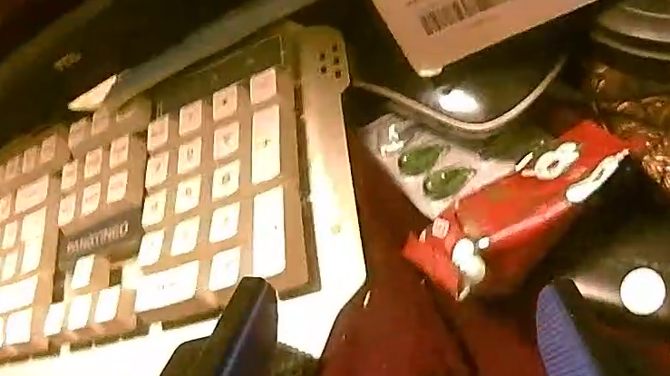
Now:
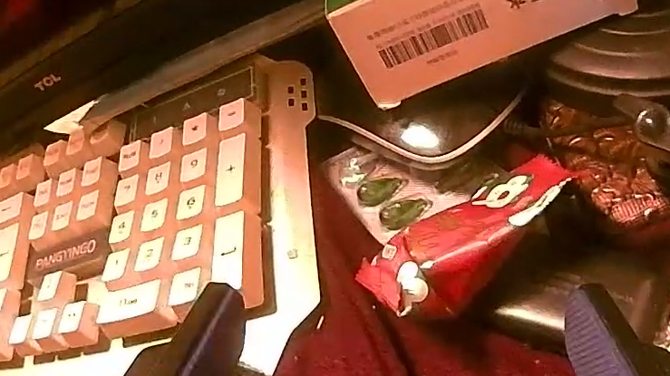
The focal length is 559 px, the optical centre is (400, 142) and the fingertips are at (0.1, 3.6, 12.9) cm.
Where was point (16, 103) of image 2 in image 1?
[36, 82]
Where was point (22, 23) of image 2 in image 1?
out of view
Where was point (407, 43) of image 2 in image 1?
[448, 9]
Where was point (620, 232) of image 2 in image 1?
out of view
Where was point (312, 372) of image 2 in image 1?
[361, 352]
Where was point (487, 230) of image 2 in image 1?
[542, 206]
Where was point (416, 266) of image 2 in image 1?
[471, 244]
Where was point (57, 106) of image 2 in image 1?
[80, 81]
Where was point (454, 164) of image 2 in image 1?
[499, 131]
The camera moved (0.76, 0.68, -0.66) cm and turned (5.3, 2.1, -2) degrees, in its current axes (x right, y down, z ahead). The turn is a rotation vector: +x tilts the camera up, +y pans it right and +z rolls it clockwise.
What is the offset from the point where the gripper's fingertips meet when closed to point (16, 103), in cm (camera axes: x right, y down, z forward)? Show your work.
In image 1: (36, 82)
Lens distortion: too large to triangulate
Depth by eye ≈ 26.7 cm
Right of the camera ≈ -22.2 cm
Down from the camera ≈ -2.2 cm
From the fingertips = (right, down, depth) - fingertips = (-22.2, -2.2, 26.7) - (0.1, 3.6, 12.9) = (-22.3, -5.8, 13.8) cm
Between the fingers? no
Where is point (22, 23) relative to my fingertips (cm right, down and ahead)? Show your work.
In image 1: out of view, so can't triangulate
Depth by eye ≈ 23.6 cm
Right of the camera ≈ -19.6 cm
Down from the camera ≈ -6.2 cm
From the fingertips = (right, down, depth) - fingertips = (-19.6, -6.2, 23.6) - (0.1, 3.6, 12.9) = (-19.7, -9.8, 10.7) cm
Between the fingers? no
